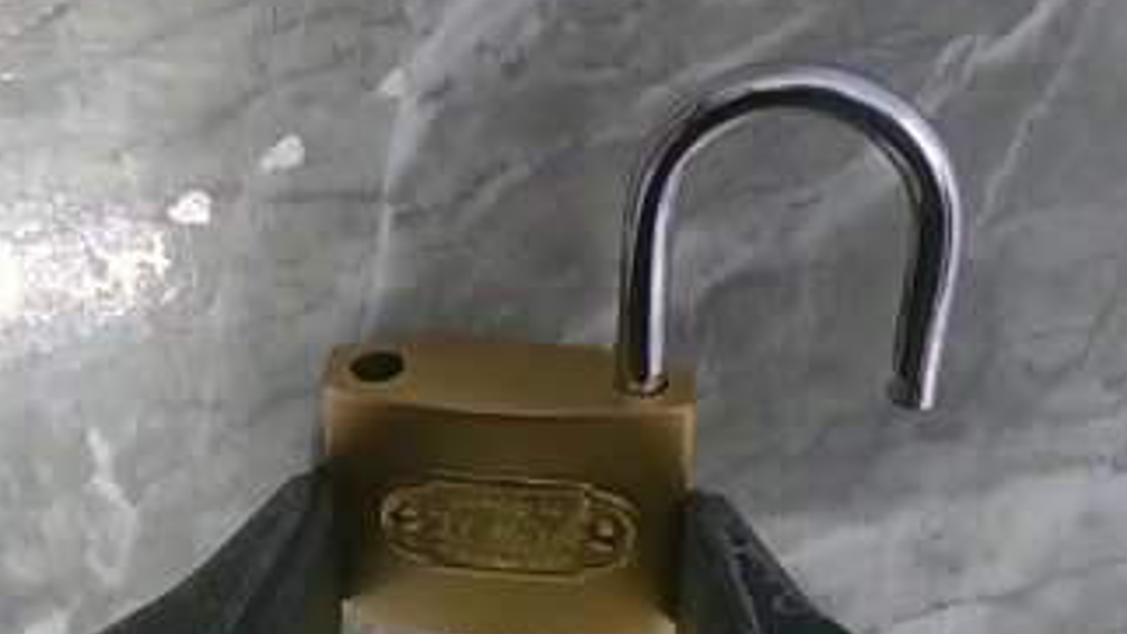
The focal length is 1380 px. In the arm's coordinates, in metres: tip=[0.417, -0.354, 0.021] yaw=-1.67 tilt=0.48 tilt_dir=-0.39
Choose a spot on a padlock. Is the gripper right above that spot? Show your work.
Padlock: at (509, 474)
Spot straight below the gripper: (525, 514)
Error right in the image ≈ -0.003 m
Error up in the image ≈ 0.011 m
Image right, in the arm's axes = (cos(yaw), sin(yaw)) = (cos(-1.67), sin(-1.67)) = (-0.099, -0.995)
Image up, in the arm's axes = (-sin(yaw), cos(yaw)) = (0.995, -0.099)
Move = error right · image right + error up · image up = -0.003 · (-0.099, -0.995) + 0.011 · (0.995, -0.099) = (0.011, 0.002) m
New position = tip + move = (0.417, -0.354) + (0.011, 0.002) = (0.428, -0.352) m
Distance to move = √(0.011² + 0.002²) = 0.011 m
Lined up (within 0.02 m)? 0.011 < 0.02, so yes
